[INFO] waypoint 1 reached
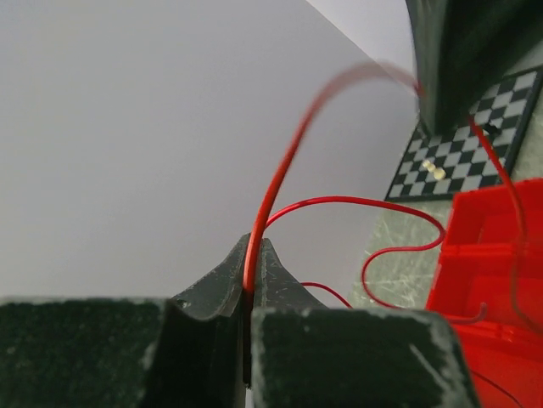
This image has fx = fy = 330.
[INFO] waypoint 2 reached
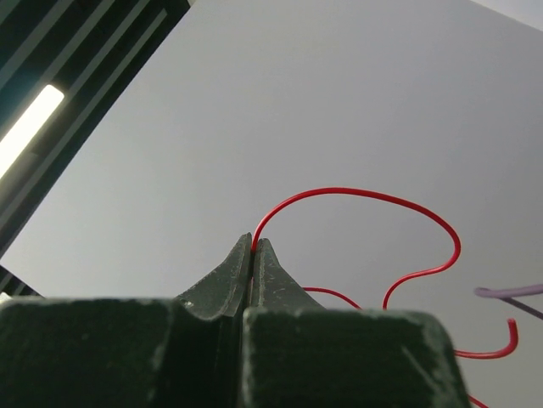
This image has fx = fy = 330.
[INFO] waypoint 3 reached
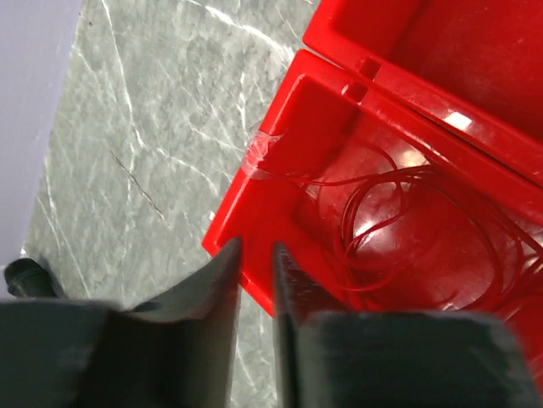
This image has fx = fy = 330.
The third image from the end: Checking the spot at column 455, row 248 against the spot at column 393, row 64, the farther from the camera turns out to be the spot at column 393, row 64.
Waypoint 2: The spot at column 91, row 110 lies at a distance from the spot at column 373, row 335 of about 236.8 cm.
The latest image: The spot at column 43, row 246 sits 48.7 cm from the camera.
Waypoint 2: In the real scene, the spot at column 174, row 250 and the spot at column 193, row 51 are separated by 52.2 cm, point to point.
